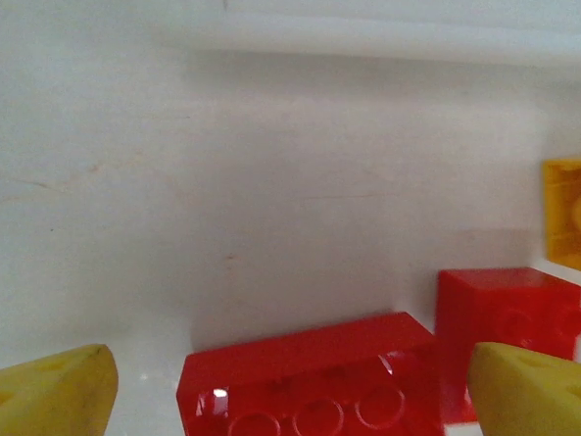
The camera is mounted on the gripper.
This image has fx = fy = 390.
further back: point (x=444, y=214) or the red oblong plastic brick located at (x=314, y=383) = Point (x=444, y=214).
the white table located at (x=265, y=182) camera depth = 10cm.
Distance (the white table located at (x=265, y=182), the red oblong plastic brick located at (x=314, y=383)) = 5cm.
